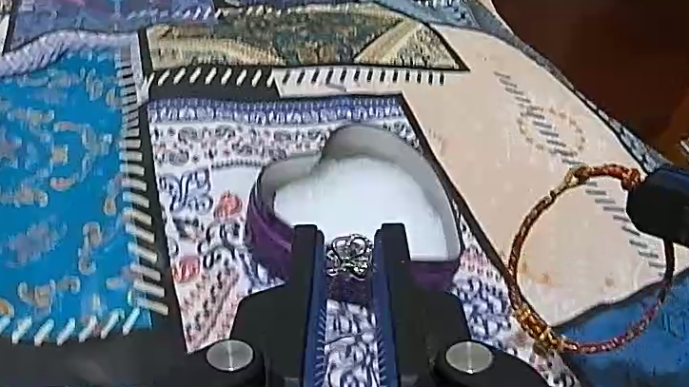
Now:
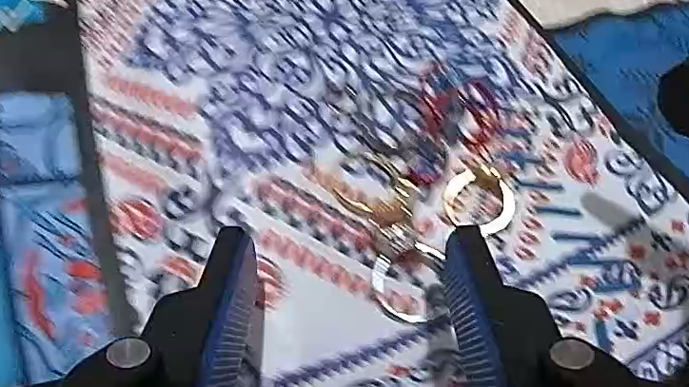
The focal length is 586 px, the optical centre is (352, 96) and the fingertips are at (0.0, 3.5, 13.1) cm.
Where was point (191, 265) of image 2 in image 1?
out of view
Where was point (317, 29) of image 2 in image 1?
[372, 346]
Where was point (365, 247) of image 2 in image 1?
out of view
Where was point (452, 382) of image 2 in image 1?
out of view
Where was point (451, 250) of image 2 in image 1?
out of view
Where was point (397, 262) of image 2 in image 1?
out of view
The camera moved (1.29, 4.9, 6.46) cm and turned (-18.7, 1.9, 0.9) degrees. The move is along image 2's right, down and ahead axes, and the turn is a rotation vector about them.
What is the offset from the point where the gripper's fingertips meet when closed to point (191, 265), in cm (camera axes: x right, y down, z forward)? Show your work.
In image 1: out of view, so can't triangulate
Depth by eye ≈ 14.5 cm
Right of the camera ≈ -4.2 cm
Down from the camera ≈ 4.4 cm
From the fingertips = (right, down, depth) - fingertips = (-4.2, 4.4, 14.5) - (0.0, 3.5, 13.1) = (-4.2, 0.9, 1.4) cm
Between the fingers? maybe
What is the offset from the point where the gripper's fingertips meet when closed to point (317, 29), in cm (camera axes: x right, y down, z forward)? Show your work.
In image 1: (372, 346)
Lens distortion: too large to triangulate
Depth by eye ≈ 19.8 cm
Right of the camera = (x - centre x) * depth / focal length = (317 - 352) * 19.8 / 586 = -1.2 cm
Down from the camera = (y - centre y) * depth / focal length = (29 - 96) * 19.8 / 586 = -2.3 cm
From the fingertips = (right, down, depth) - fingertips = (-1.2, -2.3, 19.8) - (0.0, 3.5, 13.1) = (-1.2, -5.8, 6.7) cm
Between the fingers? no
